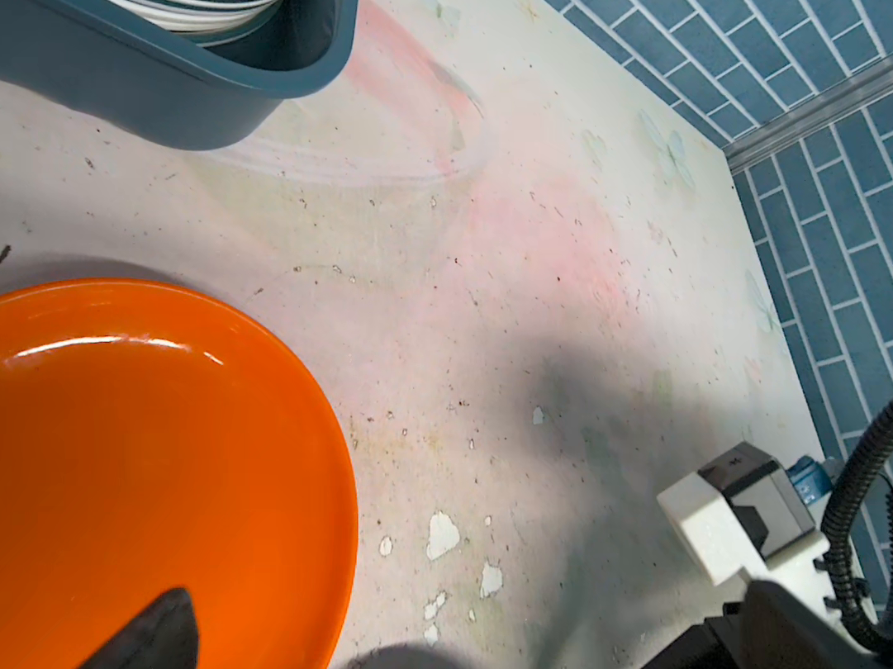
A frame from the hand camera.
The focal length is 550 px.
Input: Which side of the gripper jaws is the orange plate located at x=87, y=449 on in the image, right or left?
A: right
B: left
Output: B: left
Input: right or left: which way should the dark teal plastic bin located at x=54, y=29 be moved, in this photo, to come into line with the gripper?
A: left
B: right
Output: B: right
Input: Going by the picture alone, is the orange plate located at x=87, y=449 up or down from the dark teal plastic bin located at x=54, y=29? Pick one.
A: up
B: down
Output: B: down
